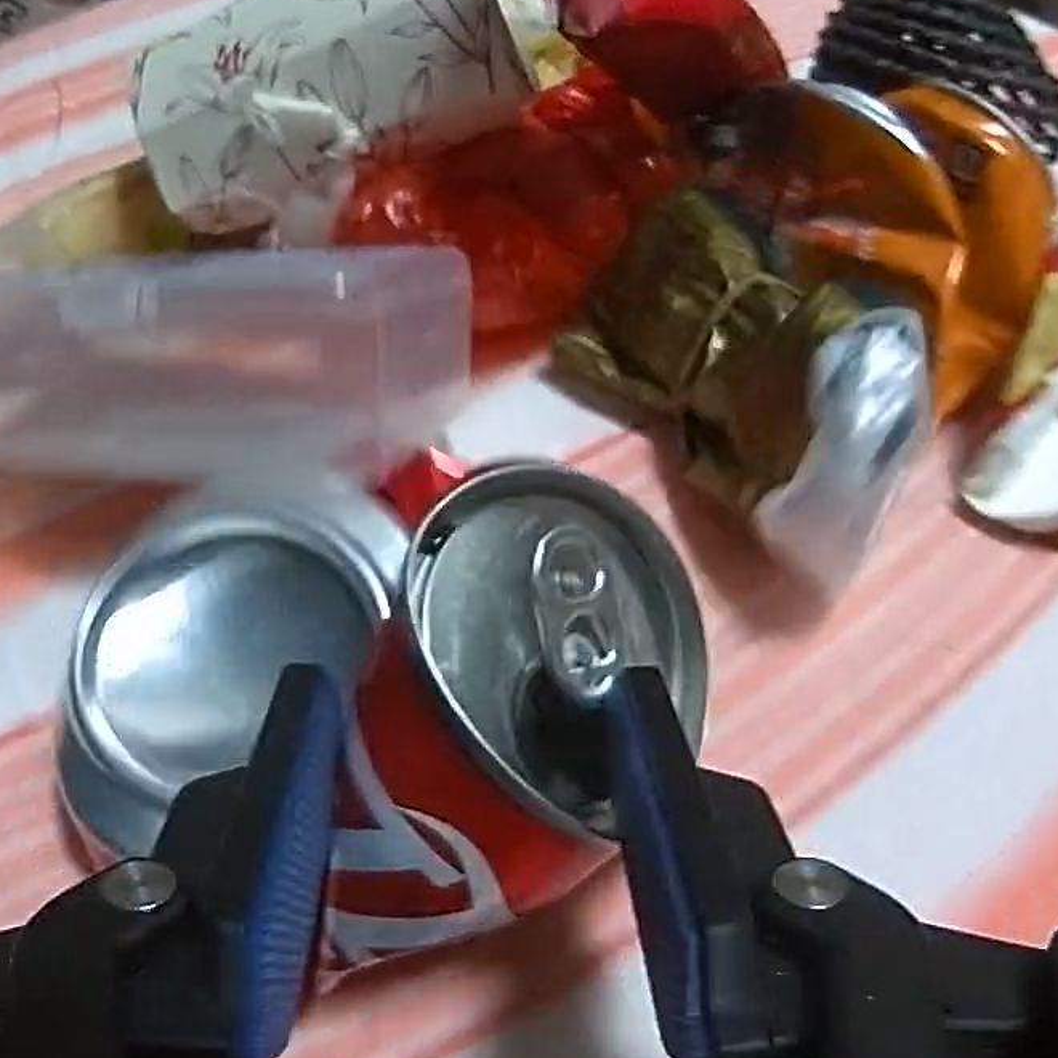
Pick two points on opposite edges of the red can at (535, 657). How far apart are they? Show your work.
True size ~ 6.0 cm
Edge pixels: (497, 925), (563, 467)
Size in pixels = sqrt((563 - 497)**2 + (925 - 467)**2) = 463 px
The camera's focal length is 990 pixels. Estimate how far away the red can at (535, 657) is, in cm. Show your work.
Depth = focal length * true size / size in pixels = 990 * 6.0 / 463 = 12.8 cm
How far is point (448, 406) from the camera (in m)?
0.180
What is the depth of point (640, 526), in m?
0.130
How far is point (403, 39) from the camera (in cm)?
18.1
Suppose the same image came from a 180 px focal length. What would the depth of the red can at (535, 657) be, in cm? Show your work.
Depth = focal length * true size / size in pixels = 180 * 6.0 / 463 = 2.3 cm
